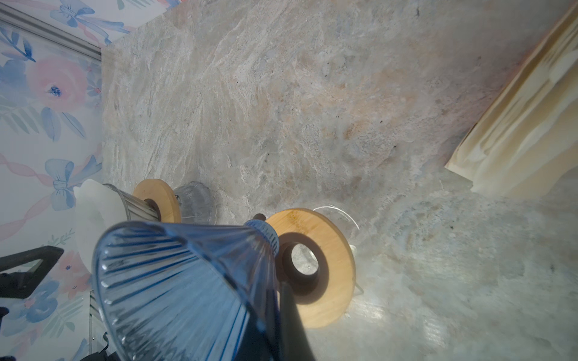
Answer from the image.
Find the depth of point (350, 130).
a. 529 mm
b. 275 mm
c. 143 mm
b
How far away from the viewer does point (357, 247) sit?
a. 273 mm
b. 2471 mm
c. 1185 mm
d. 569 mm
a
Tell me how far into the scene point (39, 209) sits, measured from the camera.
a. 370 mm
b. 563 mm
b
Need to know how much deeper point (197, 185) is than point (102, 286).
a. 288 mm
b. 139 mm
a
